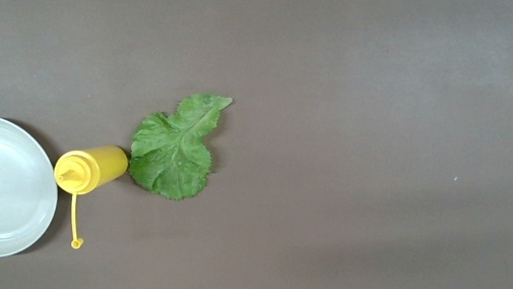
Query: Is pulling the yellow squeeze bottle at pixel (x=92, y=169) to the right in the photo a way to move it away from the green lettuce leaf?
1. yes 2. no
Result: 2.
Query: Which way should I slide the crop box to centre the green lettuce leaf, left or right?
1. right 2. left
Result: 2.
